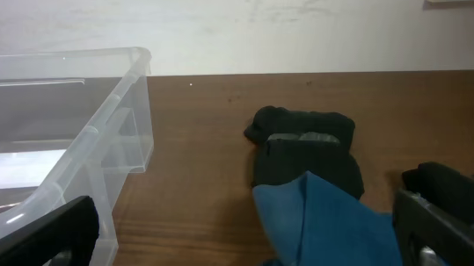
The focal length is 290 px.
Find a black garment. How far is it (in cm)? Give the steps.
Location: (276, 120)
Edge pixels: (251, 124), (353, 131)
Size in pixels = √((353 - 251)² + (131 - 124)²) = 102 px
Actual size ≈ 13.9 cm
Distance from the camera = focal length · actual size / size in pixels = 290 · 13.9 / 102 = 39.5 cm
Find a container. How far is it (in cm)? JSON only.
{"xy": [54, 129], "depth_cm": 43.5}
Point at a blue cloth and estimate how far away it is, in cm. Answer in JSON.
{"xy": [325, 230], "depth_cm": 20.0}
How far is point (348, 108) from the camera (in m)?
0.48
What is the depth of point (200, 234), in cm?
28.4
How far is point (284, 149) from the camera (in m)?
0.34
